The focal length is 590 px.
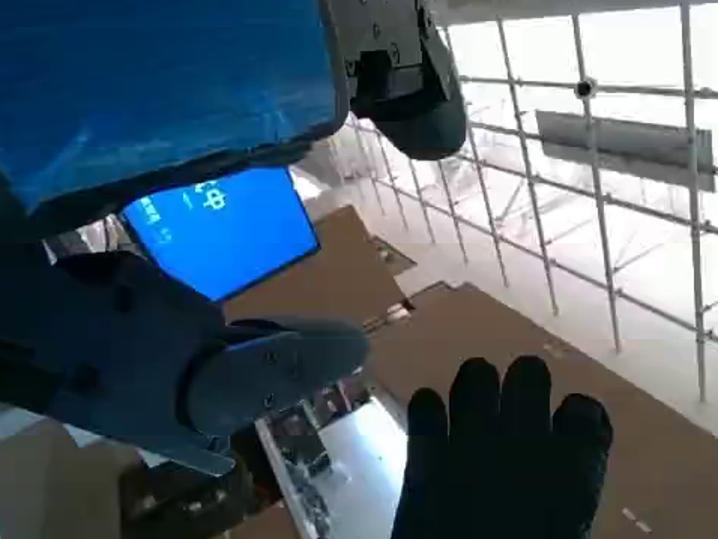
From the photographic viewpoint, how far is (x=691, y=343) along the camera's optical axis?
3175 mm

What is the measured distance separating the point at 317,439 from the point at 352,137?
3369mm

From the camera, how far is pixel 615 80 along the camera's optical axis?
10.021 feet

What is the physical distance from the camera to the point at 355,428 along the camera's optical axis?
353.4 cm

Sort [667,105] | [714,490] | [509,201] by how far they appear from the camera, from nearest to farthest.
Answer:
[714,490] → [667,105] → [509,201]

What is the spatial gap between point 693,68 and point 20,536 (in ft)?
10.950

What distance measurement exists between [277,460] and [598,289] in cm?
223.7

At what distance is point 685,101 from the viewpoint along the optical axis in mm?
2701

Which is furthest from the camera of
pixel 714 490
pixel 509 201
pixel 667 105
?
pixel 509 201

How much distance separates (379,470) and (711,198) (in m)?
2.160

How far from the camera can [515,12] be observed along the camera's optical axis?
3.367 m

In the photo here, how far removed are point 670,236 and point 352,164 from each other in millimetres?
3337

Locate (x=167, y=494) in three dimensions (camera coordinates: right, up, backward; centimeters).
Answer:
(-106.8, -125.7, -320.3)

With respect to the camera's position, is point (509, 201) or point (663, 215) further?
point (509, 201)

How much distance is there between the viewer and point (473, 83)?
4149mm

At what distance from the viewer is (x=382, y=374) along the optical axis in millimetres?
3466

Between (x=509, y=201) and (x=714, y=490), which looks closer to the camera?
(x=714, y=490)

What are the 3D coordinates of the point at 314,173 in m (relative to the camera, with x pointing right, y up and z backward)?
(-0.438, 0.939, -5.834)

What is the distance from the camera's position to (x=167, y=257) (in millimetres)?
1272

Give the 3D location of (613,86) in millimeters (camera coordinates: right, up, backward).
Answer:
(1302, 936, -3062)

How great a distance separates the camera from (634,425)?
253.7cm

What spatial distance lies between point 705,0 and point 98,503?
11.581 feet
